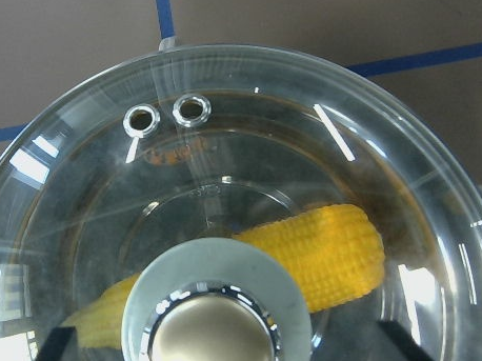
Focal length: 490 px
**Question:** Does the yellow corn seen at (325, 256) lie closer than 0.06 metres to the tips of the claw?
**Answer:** no

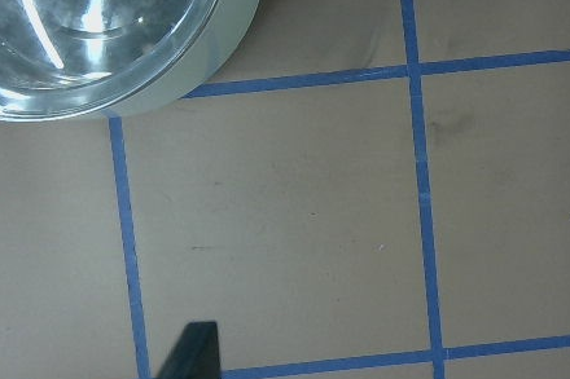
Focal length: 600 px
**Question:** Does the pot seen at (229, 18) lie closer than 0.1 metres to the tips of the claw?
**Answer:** no

